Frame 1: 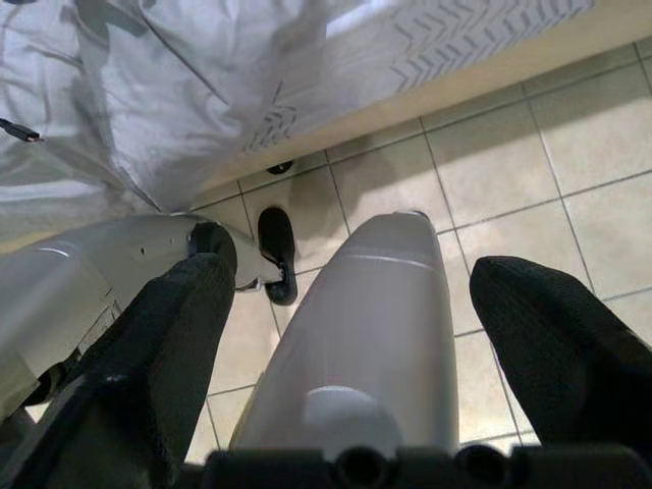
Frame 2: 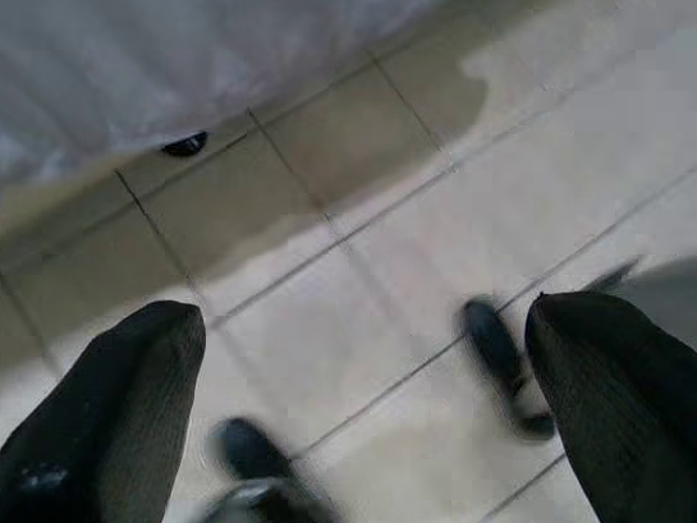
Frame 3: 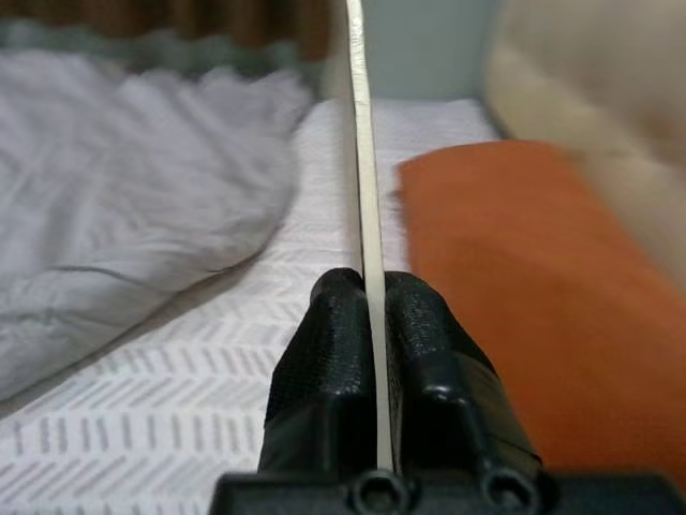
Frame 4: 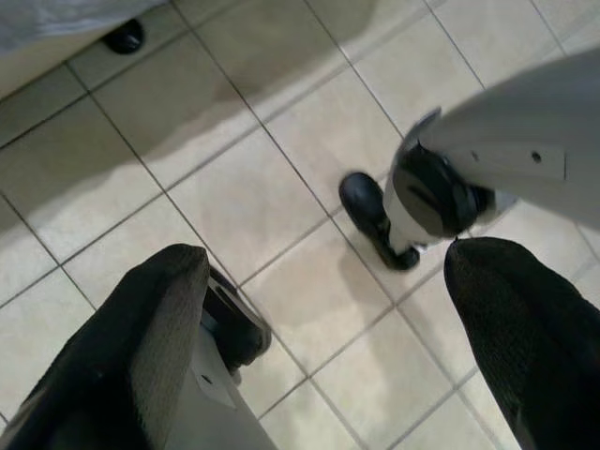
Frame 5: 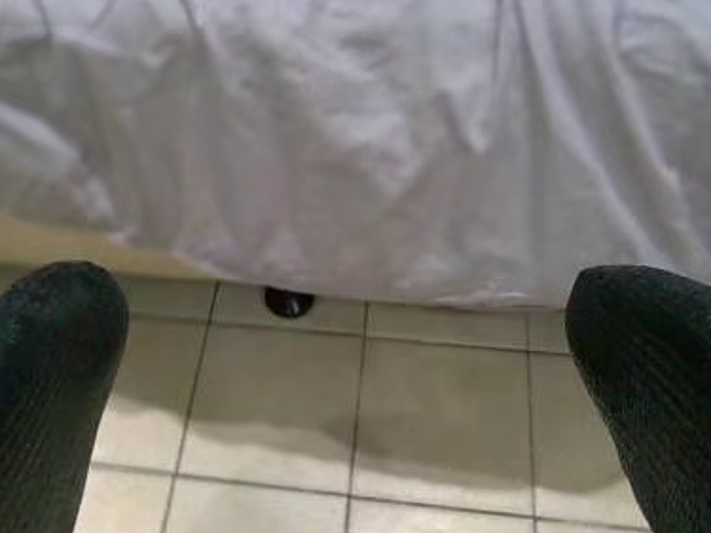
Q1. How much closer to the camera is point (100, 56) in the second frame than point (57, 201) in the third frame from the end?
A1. 268 millimeters

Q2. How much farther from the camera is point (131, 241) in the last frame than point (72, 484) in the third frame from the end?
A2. 319 millimeters

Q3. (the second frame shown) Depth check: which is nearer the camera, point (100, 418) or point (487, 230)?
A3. point (100, 418)

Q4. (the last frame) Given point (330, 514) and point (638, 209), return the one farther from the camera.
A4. point (330, 514)

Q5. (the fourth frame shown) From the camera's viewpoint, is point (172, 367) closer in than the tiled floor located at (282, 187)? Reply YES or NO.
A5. YES

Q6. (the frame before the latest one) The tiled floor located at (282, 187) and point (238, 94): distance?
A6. 167 millimeters

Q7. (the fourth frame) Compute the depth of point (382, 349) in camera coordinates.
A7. 652 millimeters

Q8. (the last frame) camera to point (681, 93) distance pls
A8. 519 millimeters

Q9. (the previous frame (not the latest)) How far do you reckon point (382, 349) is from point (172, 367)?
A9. 628 millimeters

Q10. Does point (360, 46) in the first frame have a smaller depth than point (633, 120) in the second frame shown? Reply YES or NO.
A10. YES

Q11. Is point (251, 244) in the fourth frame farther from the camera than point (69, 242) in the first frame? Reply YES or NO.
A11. YES

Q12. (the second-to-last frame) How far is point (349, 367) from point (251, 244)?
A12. 268 millimeters

